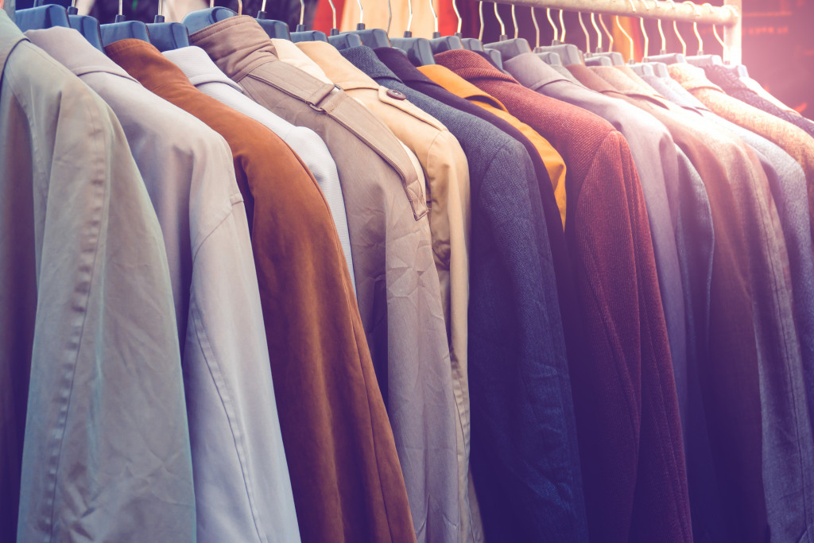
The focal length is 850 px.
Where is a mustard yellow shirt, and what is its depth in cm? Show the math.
Position in the image: (506, 116)
Endpoints: (432, 64), (565, 195)
Apparent span = √((565 - 432)² + (195 - 64)²) = 187 px
Actual span ≈ 28.0 cm
Distance from the camera = focal length · actual span / apparent span = 850 · 28.0 / 187 = 127.3 cm
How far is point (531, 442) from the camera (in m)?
1.083
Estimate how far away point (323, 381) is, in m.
0.914
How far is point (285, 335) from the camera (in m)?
0.915
